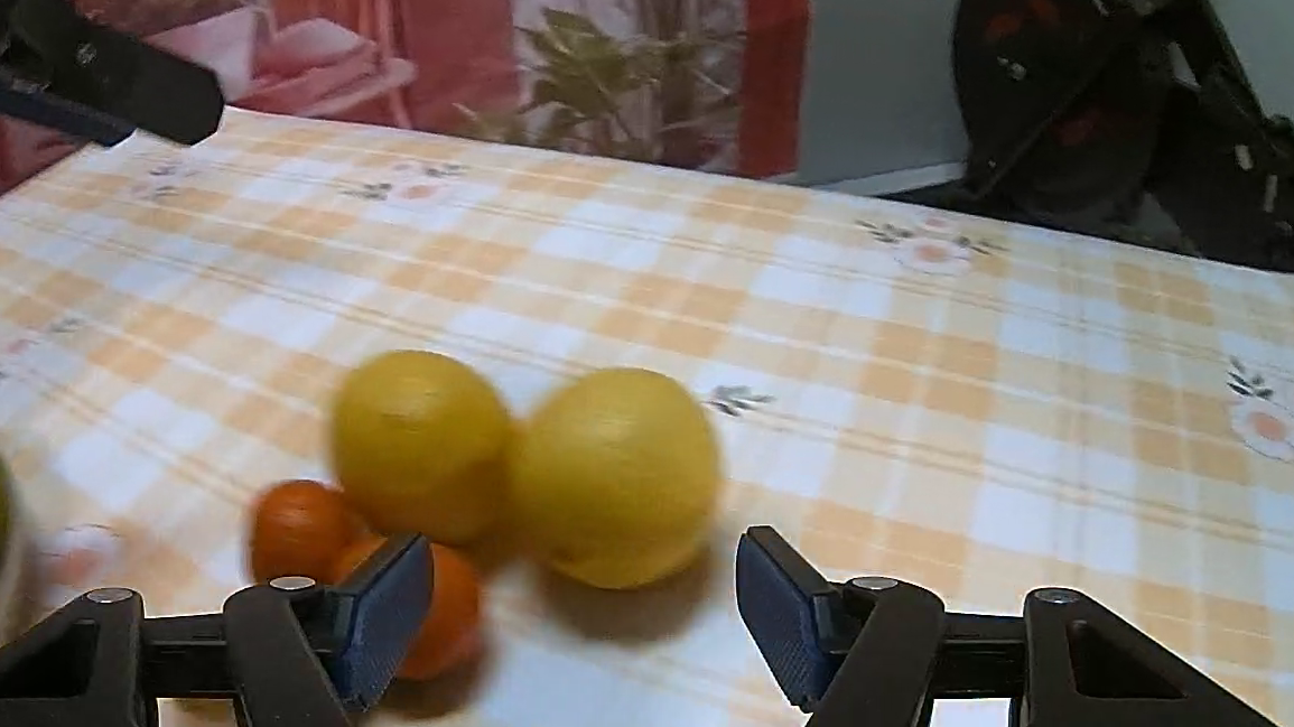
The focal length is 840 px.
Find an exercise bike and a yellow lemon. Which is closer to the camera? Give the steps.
Exercise bike: pixel (1109, 103), depth ≈ 97.7 cm
Yellow lemon: pixel (617, 463), depth ≈ 19.9 cm
Comparison: 19.9 < 97.7
Closer to the camera: yellow lemon
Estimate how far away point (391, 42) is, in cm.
76.4
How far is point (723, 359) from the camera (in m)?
0.306
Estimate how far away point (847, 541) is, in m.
0.230
